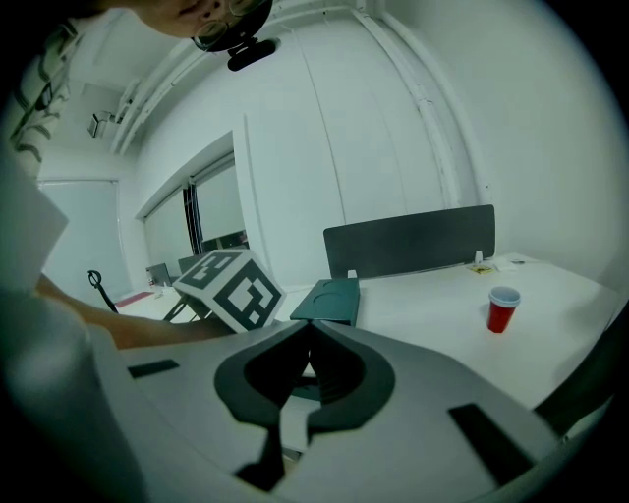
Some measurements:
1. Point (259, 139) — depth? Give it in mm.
729 millimeters
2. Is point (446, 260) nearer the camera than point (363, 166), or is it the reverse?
point (446, 260)
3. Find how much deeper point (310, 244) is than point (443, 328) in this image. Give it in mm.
514 millimeters
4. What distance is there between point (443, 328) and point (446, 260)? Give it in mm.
399 millimeters
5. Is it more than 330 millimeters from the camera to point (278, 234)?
yes
